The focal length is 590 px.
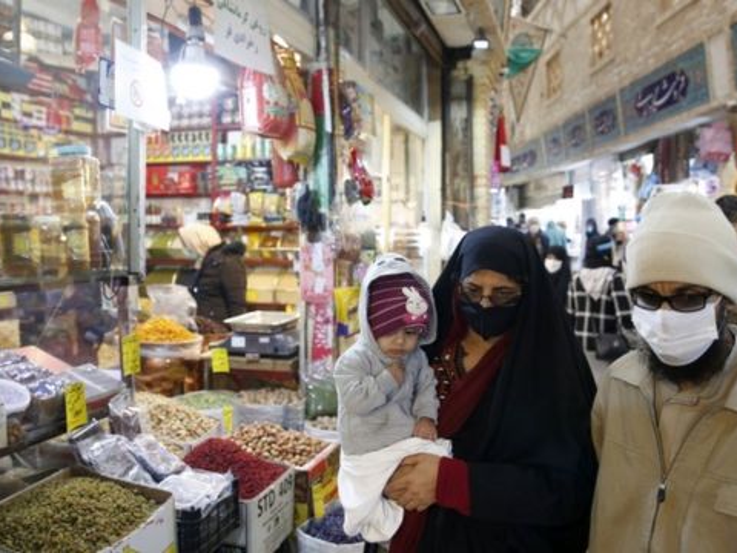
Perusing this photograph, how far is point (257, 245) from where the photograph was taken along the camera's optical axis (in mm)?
6896

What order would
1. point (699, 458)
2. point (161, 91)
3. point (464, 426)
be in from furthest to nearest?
point (161, 91)
point (464, 426)
point (699, 458)

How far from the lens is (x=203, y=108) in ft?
23.6

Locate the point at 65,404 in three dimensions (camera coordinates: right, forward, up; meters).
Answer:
(-0.99, 1.96, -0.42)

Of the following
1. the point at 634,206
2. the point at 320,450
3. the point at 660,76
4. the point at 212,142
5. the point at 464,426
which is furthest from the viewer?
the point at 634,206

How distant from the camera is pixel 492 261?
61.6 inches

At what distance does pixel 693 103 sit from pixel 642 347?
29.3 ft

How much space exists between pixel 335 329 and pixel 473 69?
5133 millimetres

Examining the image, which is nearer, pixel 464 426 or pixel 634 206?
pixel 464 426

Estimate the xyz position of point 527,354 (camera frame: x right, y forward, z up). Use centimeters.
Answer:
(41, 153, -20)

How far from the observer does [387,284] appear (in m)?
1.76

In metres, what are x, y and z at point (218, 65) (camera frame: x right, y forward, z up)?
(-1.34, 5.35, 1.89)

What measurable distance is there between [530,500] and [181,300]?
4033mm

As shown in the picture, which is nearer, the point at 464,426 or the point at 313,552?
the point at 464,426

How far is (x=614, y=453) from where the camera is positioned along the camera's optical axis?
4.55 feet

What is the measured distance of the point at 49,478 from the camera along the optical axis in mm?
1918

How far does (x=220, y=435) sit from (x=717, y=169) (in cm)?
854

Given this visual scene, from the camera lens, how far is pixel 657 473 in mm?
1310

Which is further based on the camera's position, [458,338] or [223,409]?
[223,409]

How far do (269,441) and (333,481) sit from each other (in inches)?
14.7

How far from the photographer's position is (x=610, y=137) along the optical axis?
1258cm

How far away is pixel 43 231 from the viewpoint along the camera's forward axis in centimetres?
194

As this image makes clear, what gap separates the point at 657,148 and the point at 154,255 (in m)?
8.93
